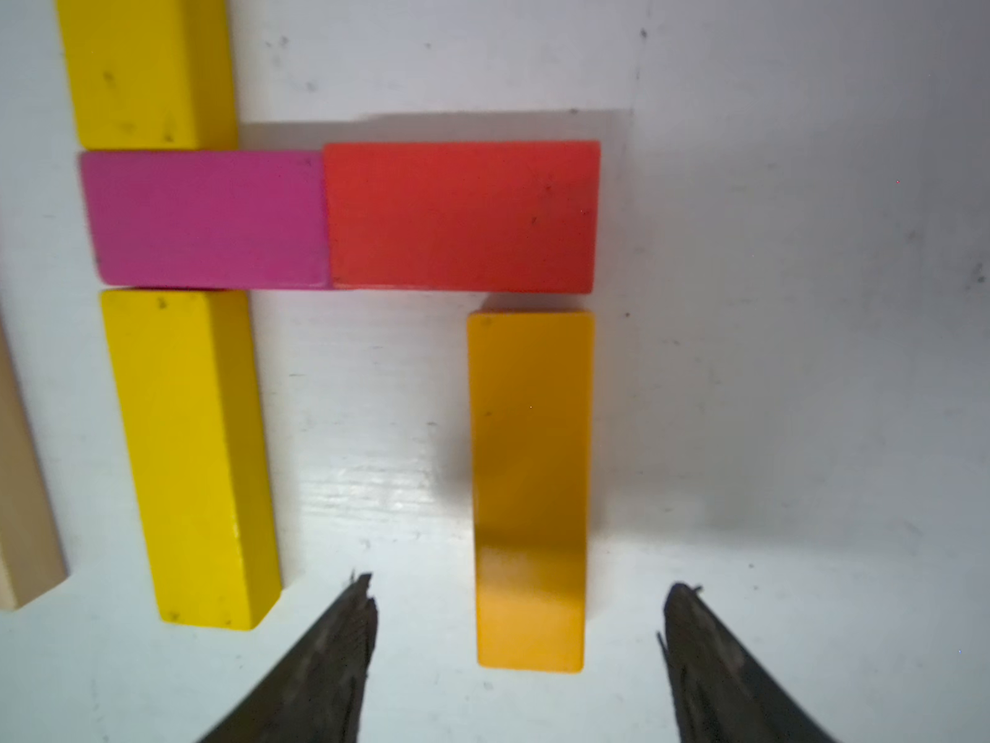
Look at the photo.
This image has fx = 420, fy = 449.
Input: Compute the real length of the yellow bar at <179, 336>. Report lengths in cm. Tell me briefly.
Output: Somewhere around 8.9 cm.
Input: If I'm looking through this camera, how far away is the magenta block at <199, 220> in cm? Tell me briefly.
Output: 9.9 cm from the camera.
Input: Need depth of the yellow bar at <179, 336> from the camera. Report lengths in cm. Tell me briefly.
Output: 10.6 cm or so.
